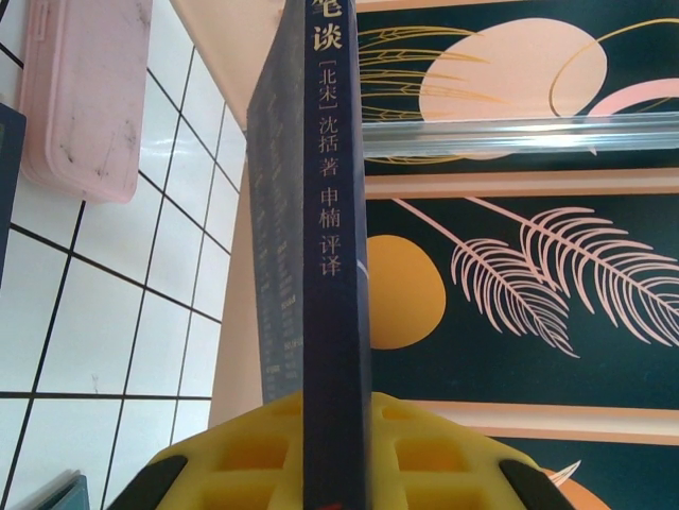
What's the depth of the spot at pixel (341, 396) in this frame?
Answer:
I'd estimate 62 mm.
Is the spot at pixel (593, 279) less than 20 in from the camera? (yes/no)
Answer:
No.
